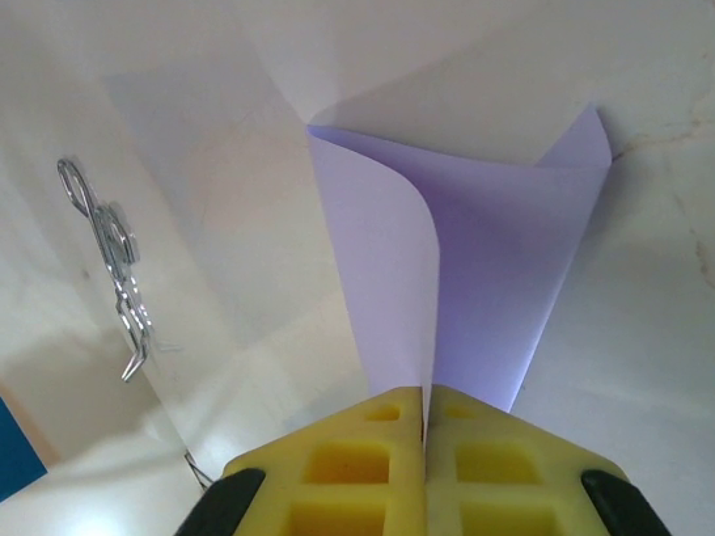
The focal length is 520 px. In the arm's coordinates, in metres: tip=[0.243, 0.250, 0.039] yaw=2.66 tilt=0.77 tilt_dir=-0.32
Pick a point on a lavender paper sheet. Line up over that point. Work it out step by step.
Lavender paper sheet: at (455, 248)
Going straight down, the gripper lands at: (503, 343)
Error right in the picture ≈ -0.015 m
Error up in the picture ≈ 0.017 m
Picture right, in the arm's axes = (cos(yaw), sin(yaw)) = (cos(2.66), sin(2.66)) = (-0.886, 0.463)
Picture up, in the arm's axes = (-sin(yaw), cos(yaw)) = (-0.463, -0.886)
Move = error right × picture right + error up × picture up = -0.015 × (-0.886, 0.463) + 0.017 × (-0.463, -0.886) = (0.005, -0.022) m
Target = tip + move = (0.243, 0.250) + (0.005, -0.022) = (0.248, 0.228) m
Distance to move = √(0.005² + (-0.022)²) = 0.023 m
Lined up before moving (within 0.02 m)? 0.023 ≥ 0.02, so no
